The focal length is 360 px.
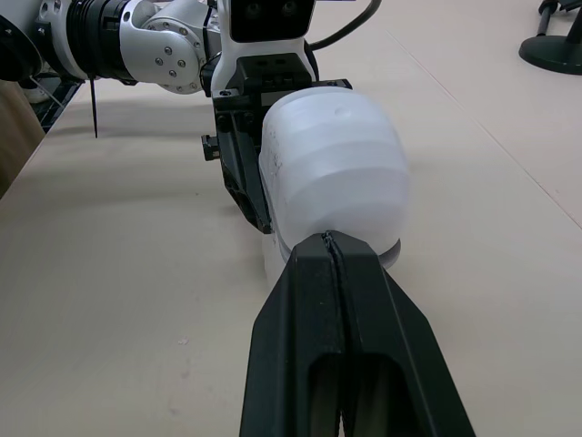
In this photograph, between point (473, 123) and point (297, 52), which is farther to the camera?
point (473, 123)

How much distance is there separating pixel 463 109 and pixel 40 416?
0.375 m

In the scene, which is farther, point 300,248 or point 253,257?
point 253,257

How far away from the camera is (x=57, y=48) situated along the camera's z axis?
0.844 feet

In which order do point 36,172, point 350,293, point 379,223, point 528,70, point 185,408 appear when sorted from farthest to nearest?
point 528,70 → point 36,172 → point 185,408 → point 379,223 → point 350,293

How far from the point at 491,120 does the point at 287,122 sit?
0.280 meters

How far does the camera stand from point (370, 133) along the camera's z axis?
0.105 metres

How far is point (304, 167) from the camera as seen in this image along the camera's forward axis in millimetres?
102

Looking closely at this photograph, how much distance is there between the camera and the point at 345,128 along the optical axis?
0.105 metres

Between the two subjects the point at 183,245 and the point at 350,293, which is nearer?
the point at 350,293

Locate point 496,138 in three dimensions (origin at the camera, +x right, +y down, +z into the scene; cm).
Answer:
(17.1, -6.9, 29.8)

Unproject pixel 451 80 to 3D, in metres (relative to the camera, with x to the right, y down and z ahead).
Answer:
(0.169, -0.150, 0.376)

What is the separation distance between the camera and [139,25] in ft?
0.812

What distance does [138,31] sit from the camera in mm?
244

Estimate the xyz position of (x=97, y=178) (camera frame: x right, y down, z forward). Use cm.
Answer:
(-15.2, -3.3, 27.5)

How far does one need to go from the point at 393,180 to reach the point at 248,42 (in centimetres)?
12.4

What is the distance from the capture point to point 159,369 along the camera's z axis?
0.168 m

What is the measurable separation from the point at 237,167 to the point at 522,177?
8.75 inches

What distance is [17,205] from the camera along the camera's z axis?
25.7 centimetres

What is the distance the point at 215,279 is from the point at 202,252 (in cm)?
2.3

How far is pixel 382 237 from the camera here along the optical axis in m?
0.102

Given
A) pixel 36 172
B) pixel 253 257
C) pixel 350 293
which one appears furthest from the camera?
pixel 36 172
